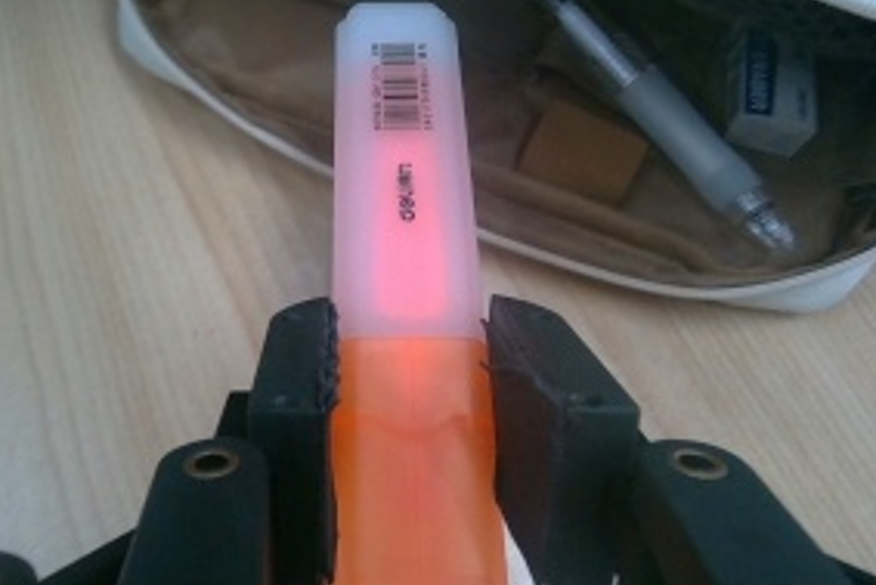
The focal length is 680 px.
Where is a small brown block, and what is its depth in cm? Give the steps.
Position in the image: (577, 147)
Edge pixels: (537, 129), (631, 176)
Size in the image = √((631 − 537)² + (176 − 129)²) = 105 px
Real size ≈ 2.6 cm
Distance = focal length × real size ÷ size in the image = 680 × 2.6 ÷ 105 = 16.8 cm
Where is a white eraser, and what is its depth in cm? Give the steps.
Position in the image: (784, 91)
Edge pixels: (737, 90), (815, 96)
Size in the image = √((815 − 737)² + (96 − 90)²) = 78 px
Real size ≈ 1.9 cm
Distance = focal length × real size ÷ size in the image = 680 × 1.9 ÷ 78 = 16.6 cm
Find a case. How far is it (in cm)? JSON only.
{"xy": [239, 38], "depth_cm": 19.6}
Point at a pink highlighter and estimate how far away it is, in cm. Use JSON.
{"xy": [400, 177], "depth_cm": 10.5}
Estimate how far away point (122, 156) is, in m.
0.183
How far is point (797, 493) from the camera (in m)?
0.143
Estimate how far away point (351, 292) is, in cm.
9.5
